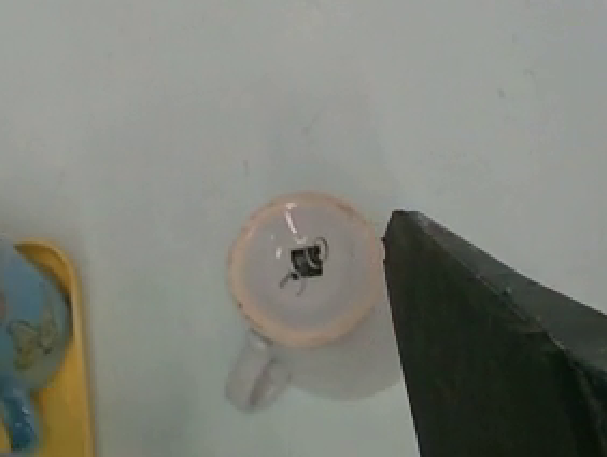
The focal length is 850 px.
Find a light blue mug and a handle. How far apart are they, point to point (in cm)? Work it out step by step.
Light blue mug: at (29, 317), depth ≈ 43.2 cm
Handle: at (259, 378), depth ≈ 43.3 cm
Difference in the image plane ≈ 12.2 cm
Depth difference = 43.3 − 43.2 = 0.1 cm
Total distance = √(difference in the image plane² + depth difference²) = √(12.2² + 0.1²) = 12.2 cm
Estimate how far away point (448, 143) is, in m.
0.447
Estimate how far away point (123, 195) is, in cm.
50.2
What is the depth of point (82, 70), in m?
0.548
